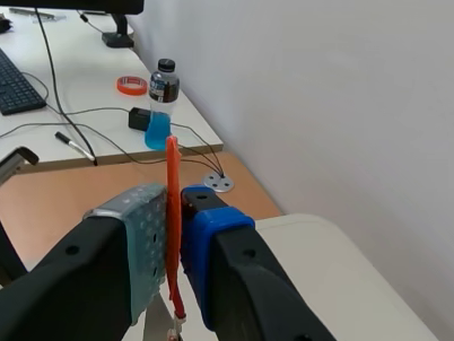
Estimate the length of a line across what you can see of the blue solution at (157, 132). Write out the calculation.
Real size ≈ 9.1 cm
Edges: (153, 148), (164, 113)
Size in the image = sqrt((164 - 153)^2 + (148 - 113)^2) = 37 px
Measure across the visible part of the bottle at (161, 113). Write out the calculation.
Real size ≈ 22.9 cm
Edges: (159, 150), (166, 59)
Size in the image = sqrt((166 - 159)^2 + (150 - 59)^2) = 91 px
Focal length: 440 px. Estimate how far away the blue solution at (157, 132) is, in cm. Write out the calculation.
Distance = focal length * real size / size in the image = 440 * 9.1 / 37 = 108.2 cm
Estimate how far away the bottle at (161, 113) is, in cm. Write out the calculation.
Distance = focal length * real size / size in the image = 440 * 22.9 / 91 = 110.7 cm
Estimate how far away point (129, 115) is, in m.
1.157
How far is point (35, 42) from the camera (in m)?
1.474
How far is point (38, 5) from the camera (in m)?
1.266
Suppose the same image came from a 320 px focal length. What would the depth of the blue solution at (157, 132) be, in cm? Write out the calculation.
Distance = focal length * real size / size in the image = 320 * 9.1 / 37 = 78.7 cm
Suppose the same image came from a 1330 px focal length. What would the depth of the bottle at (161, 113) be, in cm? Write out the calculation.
Distance = focal length * real size / size in the image = 1330 * 22.9 / 91 = 334.7 cm
